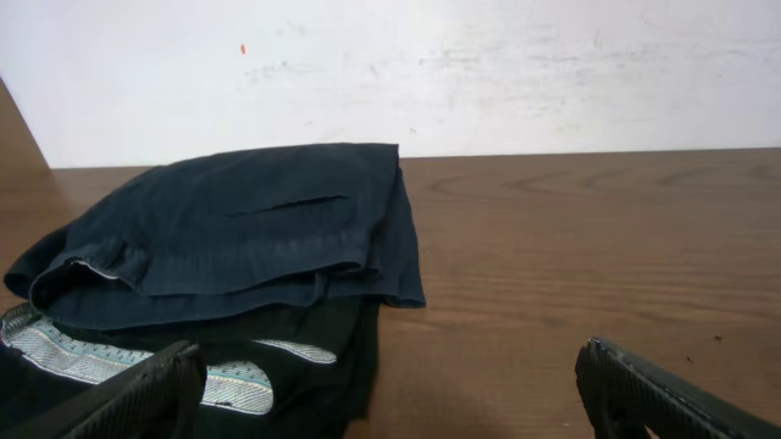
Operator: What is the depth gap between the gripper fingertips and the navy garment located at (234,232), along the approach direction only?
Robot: 20.5 cm.
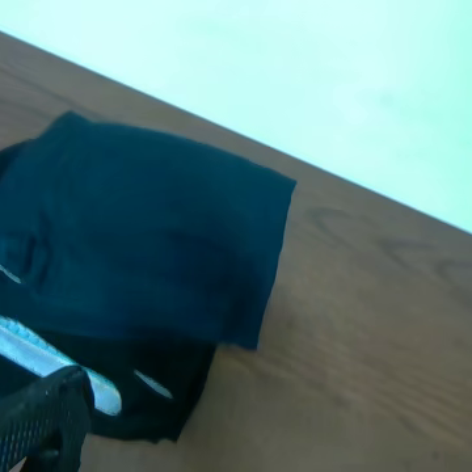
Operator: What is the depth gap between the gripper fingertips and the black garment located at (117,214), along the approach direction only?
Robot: 30.0 cm.
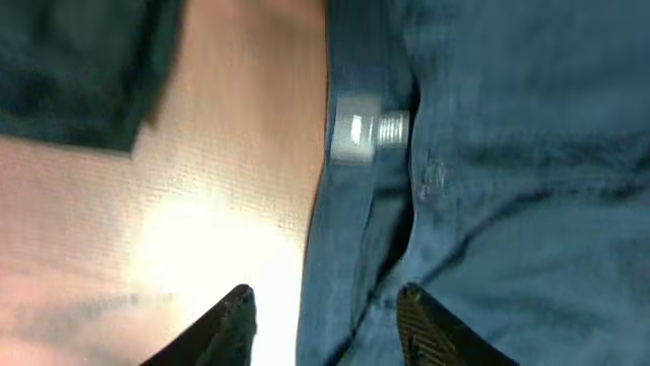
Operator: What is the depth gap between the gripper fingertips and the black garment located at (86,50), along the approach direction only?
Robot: 7.9 cm.
